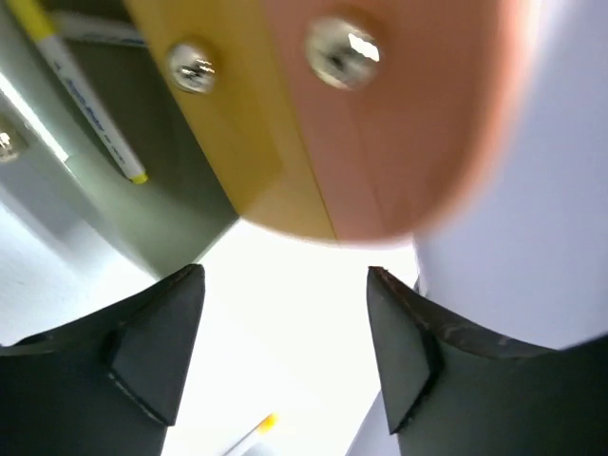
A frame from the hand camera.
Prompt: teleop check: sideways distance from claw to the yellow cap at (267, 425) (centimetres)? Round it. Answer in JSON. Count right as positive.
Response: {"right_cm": -3}

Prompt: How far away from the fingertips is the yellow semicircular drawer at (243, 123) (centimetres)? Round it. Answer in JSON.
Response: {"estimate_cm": 8}

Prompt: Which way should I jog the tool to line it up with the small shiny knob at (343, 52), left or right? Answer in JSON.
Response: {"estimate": "right"}

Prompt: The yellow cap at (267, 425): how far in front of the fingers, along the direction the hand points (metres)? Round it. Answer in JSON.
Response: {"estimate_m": 0.03}

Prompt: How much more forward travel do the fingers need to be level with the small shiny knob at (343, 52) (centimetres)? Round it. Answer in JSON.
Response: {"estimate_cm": 3}

